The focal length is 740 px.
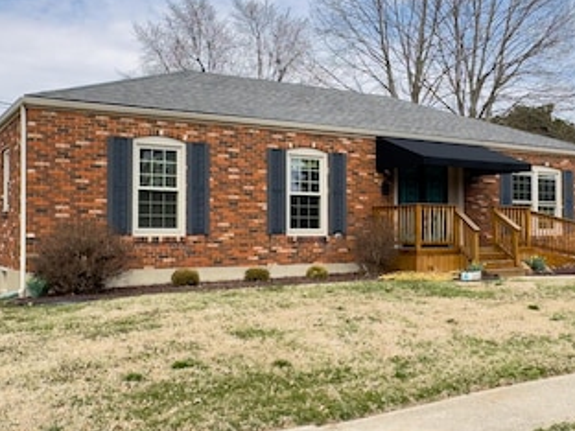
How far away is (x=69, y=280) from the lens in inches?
498

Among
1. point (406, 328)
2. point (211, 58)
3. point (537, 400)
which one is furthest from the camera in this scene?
point (211, 58)

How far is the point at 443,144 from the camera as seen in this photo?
16864 mm

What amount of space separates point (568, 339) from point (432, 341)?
160 cm

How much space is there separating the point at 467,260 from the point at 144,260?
6.54 metres

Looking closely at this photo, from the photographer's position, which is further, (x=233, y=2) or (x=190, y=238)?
(x=233, y=2)

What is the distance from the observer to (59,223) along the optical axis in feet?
43.0

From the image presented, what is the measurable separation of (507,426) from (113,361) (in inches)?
146

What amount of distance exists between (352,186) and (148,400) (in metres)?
10.5

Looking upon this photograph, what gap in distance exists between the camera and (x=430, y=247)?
49.9 feet

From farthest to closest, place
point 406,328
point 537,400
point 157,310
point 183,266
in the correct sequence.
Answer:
point 183,266
point 157,310
point 406,328
point 537,400

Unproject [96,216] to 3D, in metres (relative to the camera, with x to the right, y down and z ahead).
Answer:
(-3.31, 0.00, 13.38)

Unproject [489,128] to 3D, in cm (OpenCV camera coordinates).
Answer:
(544, -236, 1934)

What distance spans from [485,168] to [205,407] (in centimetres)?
1220

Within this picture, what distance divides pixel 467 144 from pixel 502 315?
28.1 feet

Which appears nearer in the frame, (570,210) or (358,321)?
(358,321)

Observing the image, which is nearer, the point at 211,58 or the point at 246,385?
the point at 246,385

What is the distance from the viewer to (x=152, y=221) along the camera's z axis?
13927 mm

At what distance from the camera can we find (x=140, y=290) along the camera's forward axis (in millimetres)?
13114

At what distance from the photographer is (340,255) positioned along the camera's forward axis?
15687mm

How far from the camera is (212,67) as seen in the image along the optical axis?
36.9 m

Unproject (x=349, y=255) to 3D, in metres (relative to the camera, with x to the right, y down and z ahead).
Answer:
(1.33, 0.84, 15.76)

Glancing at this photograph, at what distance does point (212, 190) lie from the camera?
1439 centimetres
